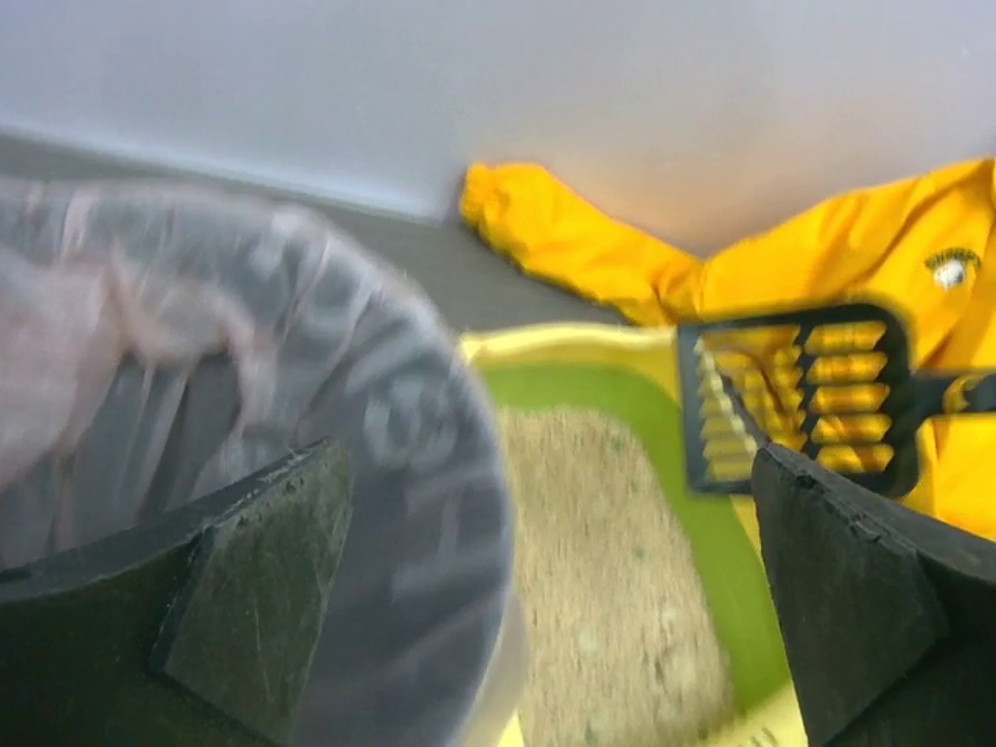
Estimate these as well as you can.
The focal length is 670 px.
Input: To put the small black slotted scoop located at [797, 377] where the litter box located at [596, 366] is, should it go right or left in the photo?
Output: left
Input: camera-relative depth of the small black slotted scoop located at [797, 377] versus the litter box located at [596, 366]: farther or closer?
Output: closer
